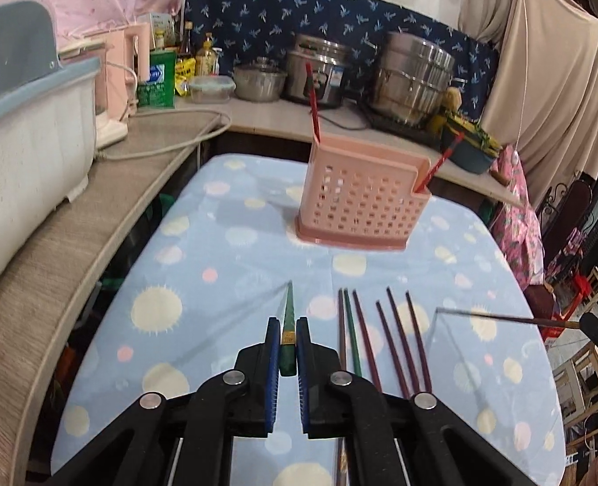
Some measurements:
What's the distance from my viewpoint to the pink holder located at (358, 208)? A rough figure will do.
Looks like 365 millimetres.
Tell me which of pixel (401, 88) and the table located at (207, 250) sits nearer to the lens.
The closer one is the table located at (207, 250).
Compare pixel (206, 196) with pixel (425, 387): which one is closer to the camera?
Pretty sure it's pixel (425, 387).
